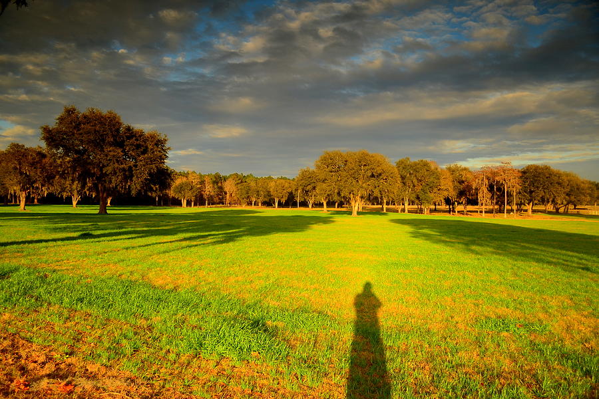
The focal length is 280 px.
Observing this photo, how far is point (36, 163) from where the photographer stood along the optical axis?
180ft

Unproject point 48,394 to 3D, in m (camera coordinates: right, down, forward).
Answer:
(-3.32, 2.58, 3.76)

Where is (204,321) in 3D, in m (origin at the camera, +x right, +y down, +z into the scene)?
(-2.08, 2.68, 6.22)

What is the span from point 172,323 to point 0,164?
74.5 meters

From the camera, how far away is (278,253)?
1583 centimetres

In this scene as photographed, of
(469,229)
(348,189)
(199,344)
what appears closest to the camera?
(199,344)

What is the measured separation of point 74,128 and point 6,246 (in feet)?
110

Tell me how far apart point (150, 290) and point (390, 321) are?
6.63 m

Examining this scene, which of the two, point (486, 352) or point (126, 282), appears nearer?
point (486, 352)

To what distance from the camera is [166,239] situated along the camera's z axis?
19.3 m

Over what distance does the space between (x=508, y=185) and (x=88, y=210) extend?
4044 inches

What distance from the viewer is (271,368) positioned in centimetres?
465

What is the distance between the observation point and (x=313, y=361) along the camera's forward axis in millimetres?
4918

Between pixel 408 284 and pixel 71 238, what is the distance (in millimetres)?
19626

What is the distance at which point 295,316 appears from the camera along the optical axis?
6844 mm

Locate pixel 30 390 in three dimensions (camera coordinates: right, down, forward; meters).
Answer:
(-3.60, 2.56, 3.80)

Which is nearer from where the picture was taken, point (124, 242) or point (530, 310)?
point (530, 310)

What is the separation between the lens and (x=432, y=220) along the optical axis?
52.6 metres

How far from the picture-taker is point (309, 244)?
19.7m

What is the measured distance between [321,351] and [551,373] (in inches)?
154

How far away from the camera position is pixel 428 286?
32.6 feet

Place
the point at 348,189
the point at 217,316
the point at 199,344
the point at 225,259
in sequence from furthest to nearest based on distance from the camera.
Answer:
the point at 348,189, the point at 225,259, the point at 217,316, the point at 199,344

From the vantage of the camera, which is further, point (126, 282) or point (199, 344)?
point (126, 282)
